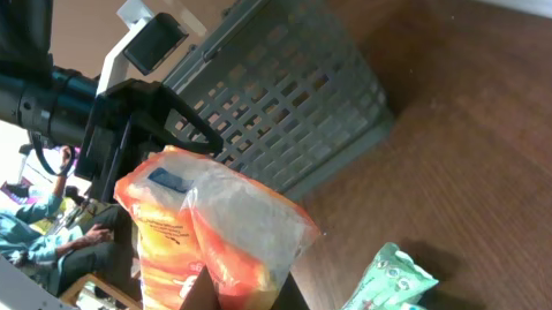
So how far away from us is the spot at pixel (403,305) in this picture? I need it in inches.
13.7 inches.
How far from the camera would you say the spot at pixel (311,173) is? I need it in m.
0.614 meters.
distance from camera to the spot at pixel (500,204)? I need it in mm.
384 millimeters.
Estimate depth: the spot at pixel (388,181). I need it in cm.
51.5 centimeters.
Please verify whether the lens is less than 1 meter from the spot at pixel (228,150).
Yes.
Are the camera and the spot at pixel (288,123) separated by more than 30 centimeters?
Yes.
